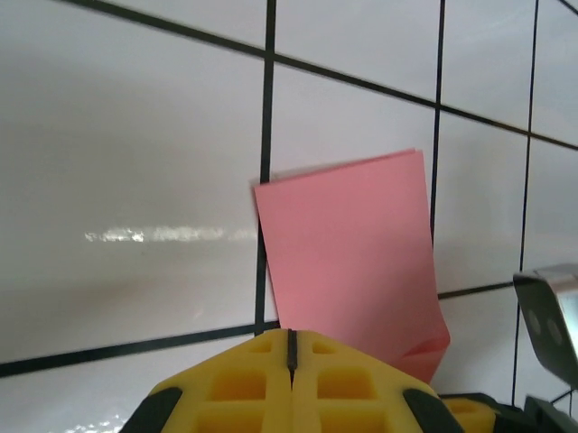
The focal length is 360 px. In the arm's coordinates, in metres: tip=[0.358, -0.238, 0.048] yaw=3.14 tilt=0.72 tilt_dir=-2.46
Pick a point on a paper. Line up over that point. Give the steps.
Paper: pixel (353, 261)
Where the gripper would land: (229, 312)
Gap right in the picture ≈ 0.059 m
Gap up in the picture ≈ 0.014 m
Picture right, in the arm's axes = (cos(yaw), sin(yaw)) = (cos(3.14), sin(3.14)) = (-1.000, 0.002)
Picture up, in the arm's axes = (-sin(yaw), cos(yaw)) = (-0.002, -1.000)
Move = gap right * picture right + gap up * picture up = 0.059 * (-1.000, 0.002) + 0.014 * (-0.002, -1.000) = (-0.059, -0.014) m
New position = tip + move = (0.358, -0.238) + (-0.059, -0.014) = (0.299, -0.252) m
Length of the move = sqrt((-0.059)^2 + (-0.014)^2) = 0.061 m
Lined up before the move (within 0.02 m)? 0.061 >= 0.02, so no
